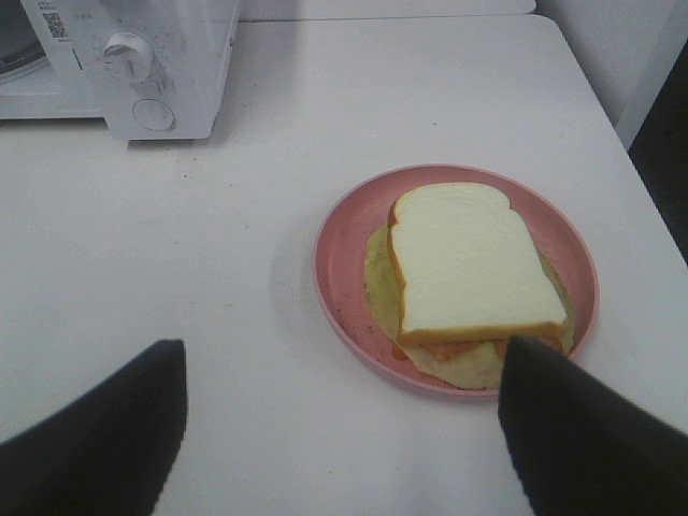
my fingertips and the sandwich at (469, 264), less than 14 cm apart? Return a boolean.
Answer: False
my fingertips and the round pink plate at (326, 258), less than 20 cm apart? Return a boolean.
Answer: False
